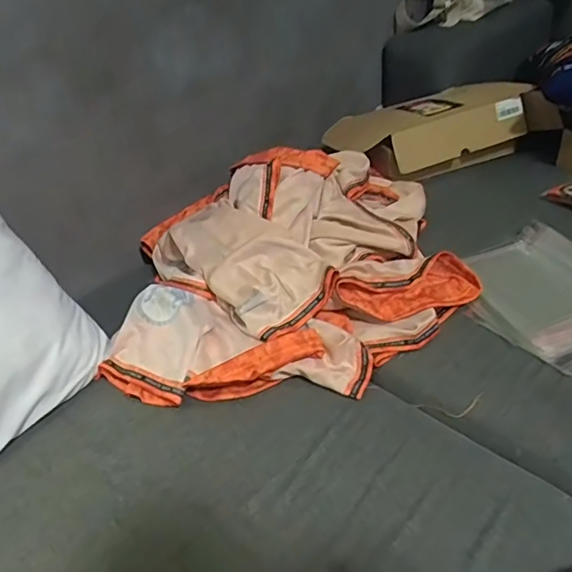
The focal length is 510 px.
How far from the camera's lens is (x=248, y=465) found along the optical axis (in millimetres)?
509

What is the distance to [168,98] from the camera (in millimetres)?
823

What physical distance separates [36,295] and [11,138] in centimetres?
22.5

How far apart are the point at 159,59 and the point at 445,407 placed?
651 mm

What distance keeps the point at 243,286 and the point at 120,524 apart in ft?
1.000

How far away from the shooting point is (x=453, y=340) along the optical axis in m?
0.612

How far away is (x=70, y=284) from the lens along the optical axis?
71.3 cm

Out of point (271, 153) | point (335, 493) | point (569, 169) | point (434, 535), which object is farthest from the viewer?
point (569, 169)

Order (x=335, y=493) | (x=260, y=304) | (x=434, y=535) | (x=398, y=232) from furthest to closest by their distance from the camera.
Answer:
(x=398, y=232) > (x=260, y=304) > (x=335, y=493) > (x=434, y=535)

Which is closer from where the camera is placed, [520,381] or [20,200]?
[520,381]

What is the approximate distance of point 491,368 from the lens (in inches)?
22.38

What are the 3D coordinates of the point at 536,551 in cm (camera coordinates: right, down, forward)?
(20.4, 21.5, 41.8)

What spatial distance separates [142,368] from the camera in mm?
604

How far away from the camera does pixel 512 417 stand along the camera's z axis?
0.530m

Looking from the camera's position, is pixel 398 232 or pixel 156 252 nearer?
pixel 398 232

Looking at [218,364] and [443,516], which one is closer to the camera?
[443,516]

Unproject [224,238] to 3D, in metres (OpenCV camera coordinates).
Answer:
(-0.083, -0.065, 0.693)

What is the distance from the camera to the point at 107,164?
77.5cm

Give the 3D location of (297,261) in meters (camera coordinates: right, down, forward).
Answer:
(0.015, -0.032, 0.671)

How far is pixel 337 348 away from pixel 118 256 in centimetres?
37.6

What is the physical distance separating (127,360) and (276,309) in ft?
0.619

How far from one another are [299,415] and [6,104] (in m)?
0.528

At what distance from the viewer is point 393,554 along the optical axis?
0.426 meters
